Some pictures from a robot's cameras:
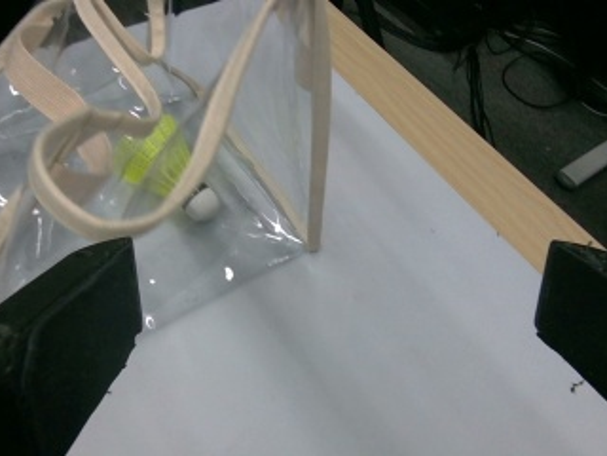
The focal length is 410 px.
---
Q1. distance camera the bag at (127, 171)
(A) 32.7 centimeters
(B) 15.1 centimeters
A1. (A)

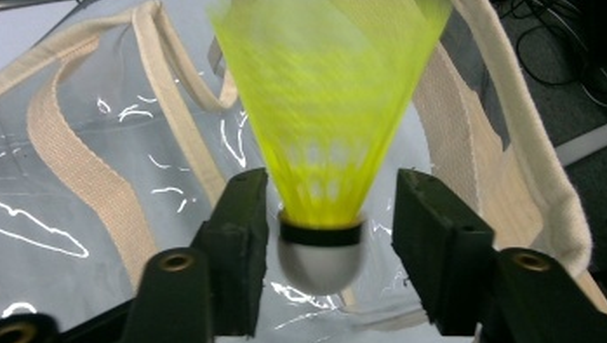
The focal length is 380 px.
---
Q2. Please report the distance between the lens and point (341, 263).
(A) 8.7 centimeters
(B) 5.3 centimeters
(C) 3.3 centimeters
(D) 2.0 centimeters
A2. (A)

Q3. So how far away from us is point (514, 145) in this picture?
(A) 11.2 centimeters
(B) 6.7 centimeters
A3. (A)

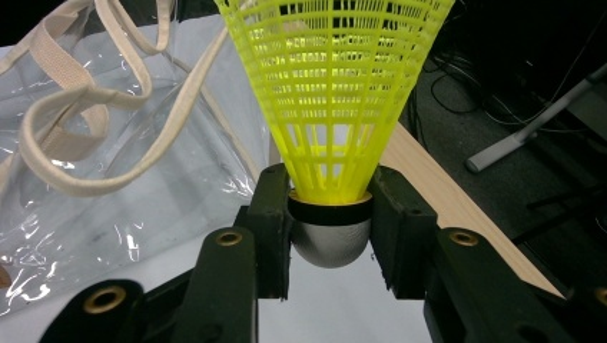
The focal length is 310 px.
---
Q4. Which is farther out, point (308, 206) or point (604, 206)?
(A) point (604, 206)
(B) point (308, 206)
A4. (A)

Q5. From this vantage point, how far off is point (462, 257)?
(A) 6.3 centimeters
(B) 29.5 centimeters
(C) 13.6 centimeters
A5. (A)

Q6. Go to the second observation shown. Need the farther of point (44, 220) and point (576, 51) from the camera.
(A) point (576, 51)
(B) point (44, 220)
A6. (A)

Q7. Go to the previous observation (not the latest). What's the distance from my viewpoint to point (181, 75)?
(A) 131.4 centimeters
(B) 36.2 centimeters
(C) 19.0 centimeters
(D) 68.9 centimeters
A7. (C)

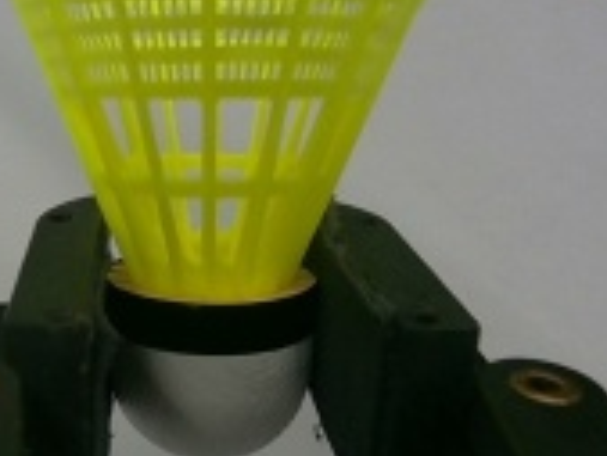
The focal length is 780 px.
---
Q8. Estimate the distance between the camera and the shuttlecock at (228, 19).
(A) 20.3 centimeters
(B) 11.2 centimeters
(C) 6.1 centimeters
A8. (C)

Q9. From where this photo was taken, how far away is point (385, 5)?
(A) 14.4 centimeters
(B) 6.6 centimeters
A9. (B)

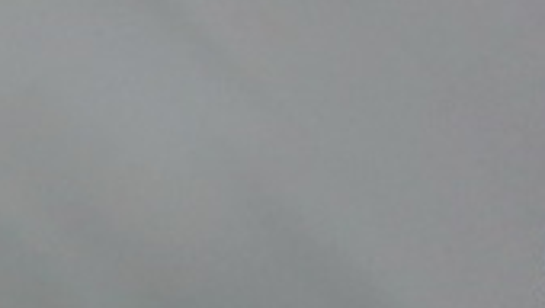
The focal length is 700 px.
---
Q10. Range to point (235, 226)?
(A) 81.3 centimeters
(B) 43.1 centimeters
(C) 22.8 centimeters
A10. (C)

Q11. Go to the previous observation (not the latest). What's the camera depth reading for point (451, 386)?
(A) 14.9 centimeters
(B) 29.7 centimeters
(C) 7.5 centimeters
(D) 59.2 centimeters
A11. (C)

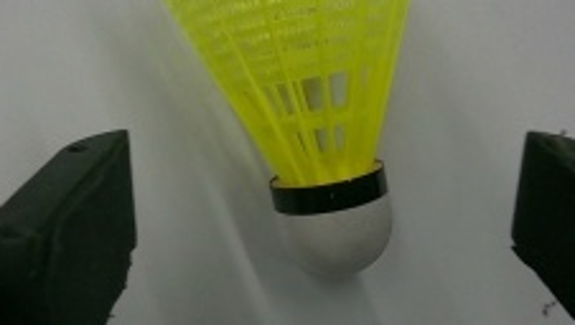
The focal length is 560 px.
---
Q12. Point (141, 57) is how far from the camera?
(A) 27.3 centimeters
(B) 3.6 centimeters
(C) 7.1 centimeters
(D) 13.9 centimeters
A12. (D)

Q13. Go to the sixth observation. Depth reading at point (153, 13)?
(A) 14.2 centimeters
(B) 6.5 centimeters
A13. (A)

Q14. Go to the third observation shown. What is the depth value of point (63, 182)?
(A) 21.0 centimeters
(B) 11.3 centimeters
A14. (B)

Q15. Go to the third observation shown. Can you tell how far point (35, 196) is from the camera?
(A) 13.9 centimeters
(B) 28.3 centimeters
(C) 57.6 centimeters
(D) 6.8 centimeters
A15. (B)

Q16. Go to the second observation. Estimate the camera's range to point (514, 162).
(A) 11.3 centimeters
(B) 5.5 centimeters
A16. (A)

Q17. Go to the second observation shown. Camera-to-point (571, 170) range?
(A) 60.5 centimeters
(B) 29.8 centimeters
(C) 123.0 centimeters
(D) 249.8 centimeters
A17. (C)

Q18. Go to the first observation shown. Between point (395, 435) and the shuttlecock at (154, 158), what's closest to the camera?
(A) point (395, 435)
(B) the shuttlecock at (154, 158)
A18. (A)

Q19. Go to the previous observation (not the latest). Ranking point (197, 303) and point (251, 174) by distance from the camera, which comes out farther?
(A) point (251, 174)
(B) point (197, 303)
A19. (A)

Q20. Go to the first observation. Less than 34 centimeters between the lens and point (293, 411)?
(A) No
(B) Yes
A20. (B)

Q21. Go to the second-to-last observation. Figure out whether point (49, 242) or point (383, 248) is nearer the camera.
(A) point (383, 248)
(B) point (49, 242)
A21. (B)

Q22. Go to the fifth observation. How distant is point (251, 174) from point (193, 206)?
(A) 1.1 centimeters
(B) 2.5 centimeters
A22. (B)

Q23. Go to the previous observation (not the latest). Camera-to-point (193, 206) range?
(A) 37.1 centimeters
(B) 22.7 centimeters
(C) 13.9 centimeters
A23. (B)

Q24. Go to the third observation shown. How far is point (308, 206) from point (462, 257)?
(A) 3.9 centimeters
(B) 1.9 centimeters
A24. (A)

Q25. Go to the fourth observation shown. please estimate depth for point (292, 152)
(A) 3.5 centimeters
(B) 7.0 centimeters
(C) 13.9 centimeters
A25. (B)

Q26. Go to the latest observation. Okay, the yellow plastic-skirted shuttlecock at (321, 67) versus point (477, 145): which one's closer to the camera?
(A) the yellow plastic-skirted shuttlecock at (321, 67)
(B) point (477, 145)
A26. (A)

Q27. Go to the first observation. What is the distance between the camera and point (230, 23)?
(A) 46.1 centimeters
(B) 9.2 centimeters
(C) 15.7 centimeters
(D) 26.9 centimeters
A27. (A)

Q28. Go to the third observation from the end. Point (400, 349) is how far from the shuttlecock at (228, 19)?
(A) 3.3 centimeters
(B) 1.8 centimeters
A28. (A)

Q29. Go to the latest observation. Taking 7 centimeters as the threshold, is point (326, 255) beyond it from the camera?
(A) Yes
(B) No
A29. (A)

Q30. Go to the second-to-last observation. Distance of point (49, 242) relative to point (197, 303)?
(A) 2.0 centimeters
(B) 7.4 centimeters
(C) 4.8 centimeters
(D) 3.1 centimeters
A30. (C)

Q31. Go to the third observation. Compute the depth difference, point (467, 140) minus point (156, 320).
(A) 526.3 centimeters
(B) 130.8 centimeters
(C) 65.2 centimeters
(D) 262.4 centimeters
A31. (B)

